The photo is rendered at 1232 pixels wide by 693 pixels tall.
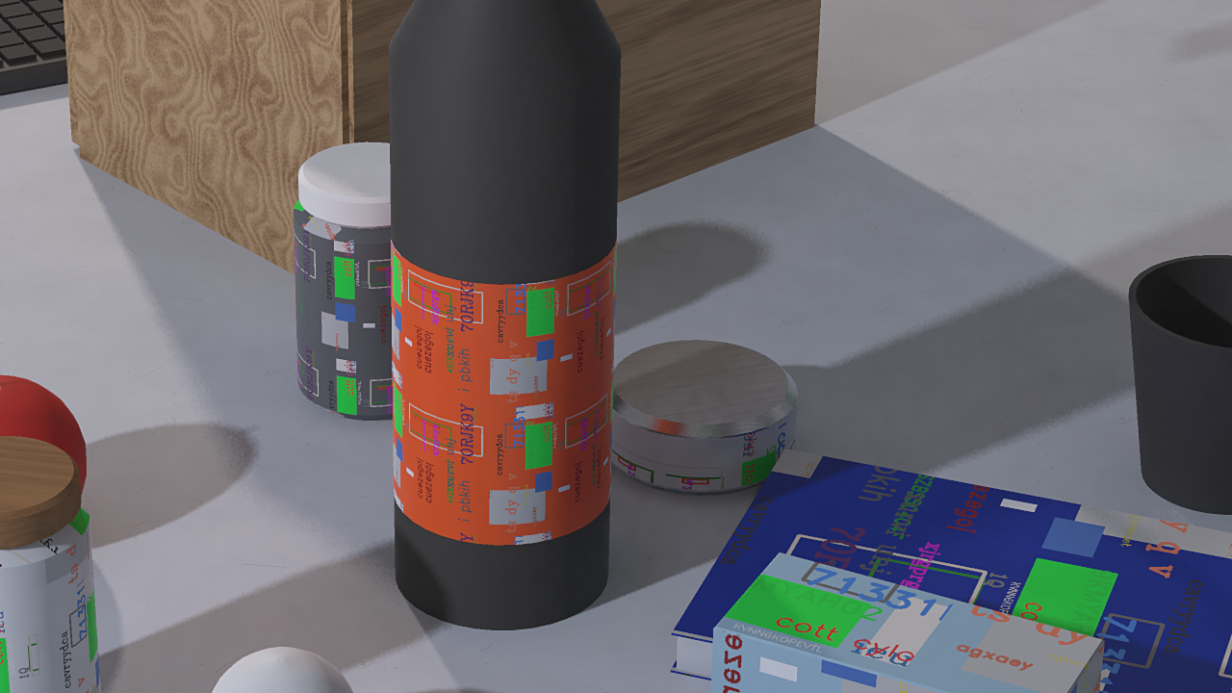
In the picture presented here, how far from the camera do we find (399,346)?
1270mm

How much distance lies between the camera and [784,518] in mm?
1348

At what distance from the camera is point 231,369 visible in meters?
1.490

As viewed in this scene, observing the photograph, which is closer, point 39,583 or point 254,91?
point 39,583

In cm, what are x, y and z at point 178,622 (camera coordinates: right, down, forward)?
(-17.5, 11.0, 130.2)

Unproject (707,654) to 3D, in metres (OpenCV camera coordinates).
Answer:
(0.036, 0.120, 1.270)

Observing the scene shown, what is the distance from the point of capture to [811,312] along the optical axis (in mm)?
1553

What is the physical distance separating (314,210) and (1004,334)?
343 millimetres

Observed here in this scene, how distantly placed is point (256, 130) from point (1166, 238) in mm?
457

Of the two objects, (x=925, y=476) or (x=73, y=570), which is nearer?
(x=73, y=570)

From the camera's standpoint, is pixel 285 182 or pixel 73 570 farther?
pixel 285 182

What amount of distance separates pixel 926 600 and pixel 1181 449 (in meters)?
0.232

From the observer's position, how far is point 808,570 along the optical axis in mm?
1210

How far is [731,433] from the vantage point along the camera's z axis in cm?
138.3

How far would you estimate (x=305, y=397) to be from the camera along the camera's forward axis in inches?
57.81

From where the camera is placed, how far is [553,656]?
1286 millimetres

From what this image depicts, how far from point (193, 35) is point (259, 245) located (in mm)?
107
